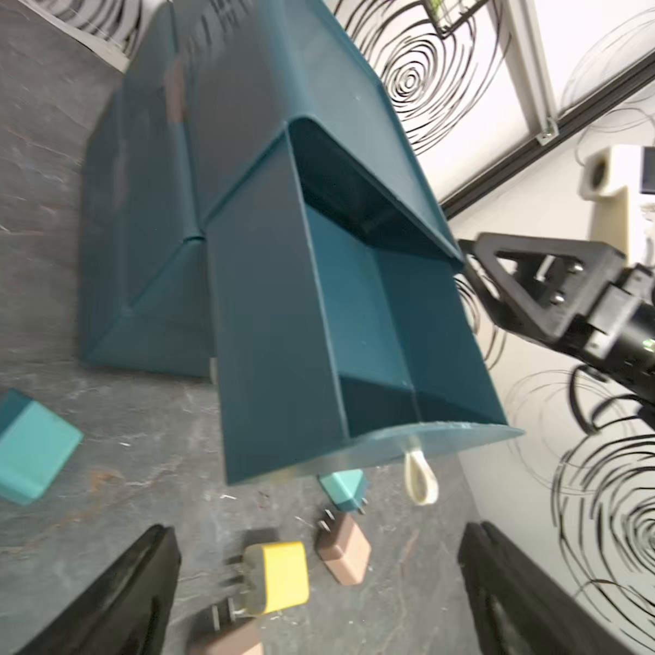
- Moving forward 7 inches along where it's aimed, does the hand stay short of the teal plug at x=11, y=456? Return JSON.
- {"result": false}
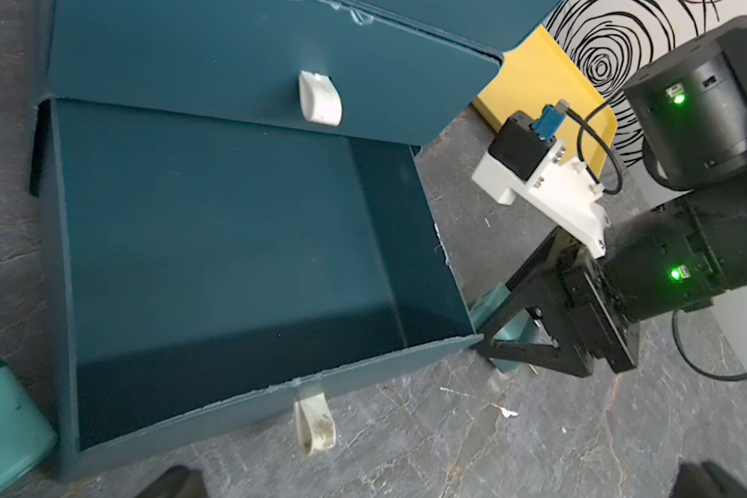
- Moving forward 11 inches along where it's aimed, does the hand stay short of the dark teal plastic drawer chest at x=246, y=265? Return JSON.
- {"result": false}
